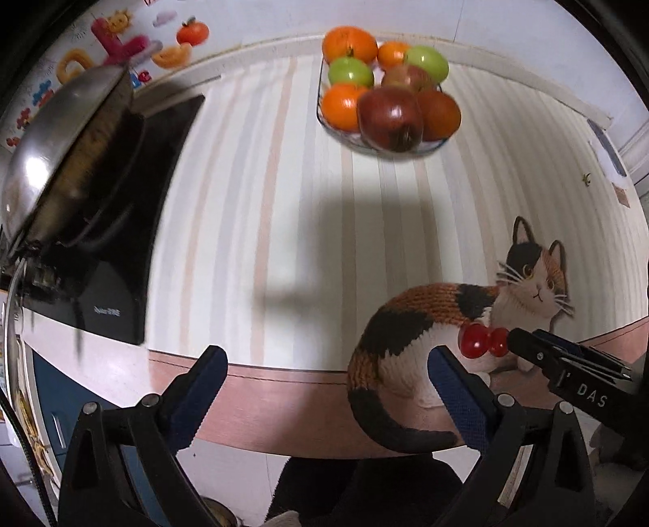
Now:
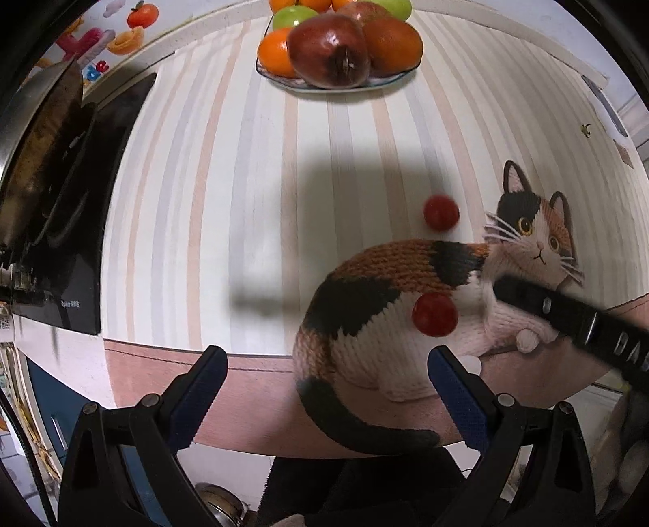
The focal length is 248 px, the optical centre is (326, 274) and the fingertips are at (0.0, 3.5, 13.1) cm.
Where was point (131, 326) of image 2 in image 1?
[184, 340]
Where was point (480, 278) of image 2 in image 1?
[491, 313]
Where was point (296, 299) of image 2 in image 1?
[353, 325]
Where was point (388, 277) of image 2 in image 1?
[425, 311]
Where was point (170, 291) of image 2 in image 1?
[233, 312]
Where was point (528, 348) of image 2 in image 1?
[526, 367]
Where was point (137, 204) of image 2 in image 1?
[195, 225]
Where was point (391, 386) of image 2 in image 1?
[423, 395]
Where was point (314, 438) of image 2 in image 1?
[357, 440]
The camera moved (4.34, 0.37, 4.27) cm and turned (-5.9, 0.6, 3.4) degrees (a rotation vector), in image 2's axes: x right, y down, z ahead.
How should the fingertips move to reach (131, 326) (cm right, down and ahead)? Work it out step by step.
Match in image 1: (184, 340)
Lens distortion: too large to triangulate
Depth by eye ≈ 18.2 cm
Right of the camera ≈ -18.8 cm
Down from the camera ≈ 5.0 cm
Offset = (right, down, depth) - fingertips = (-18.8, 5.0, 18.2) - (0.0, 3.5, 13.1) = (-18.8, 1.5, 5.1) cm
Between the fingers? no
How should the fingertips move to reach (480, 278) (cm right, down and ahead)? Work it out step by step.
Match in image 1: (491, 313)
Lens distortion: too large to triangulate
Depth by eye ≈ 15.7 cm
Right of the camera ≈ 11.4 cm
Down from the camera ≈ 0.3 cm
Offset = (right, down, depth) - fingertips = (11.4, 0.3, 15.7) - (0.0, 3.5, 13.1) = (11.4, -3.2, 2.6) cm
Between the fingers? no
